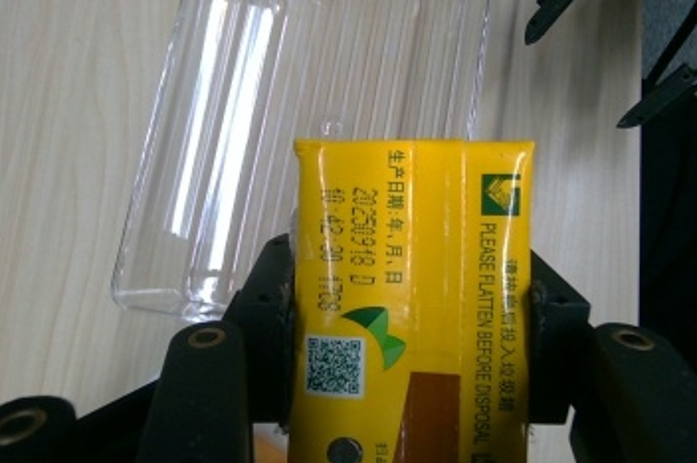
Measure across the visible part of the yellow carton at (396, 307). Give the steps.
Real span: about 4.2 cm
Edge pixels: (298, 306), (528, 310)
Span in pixels = sqrt((528 - 298)^2 + (310 - 306)^2) = 230 px
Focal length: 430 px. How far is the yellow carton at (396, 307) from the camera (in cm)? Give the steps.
Depth = focal length * real span / span in pixels = 430 * 4.2 / 230 = 7.9 cm
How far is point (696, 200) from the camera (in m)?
0.34
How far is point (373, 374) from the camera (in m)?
0.08
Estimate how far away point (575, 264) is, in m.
0.27
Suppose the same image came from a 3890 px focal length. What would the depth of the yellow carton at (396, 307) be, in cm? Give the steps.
Depth = focal length * real span / span in pixels = 3890 * 4.2 / 230 = 71.0 cm
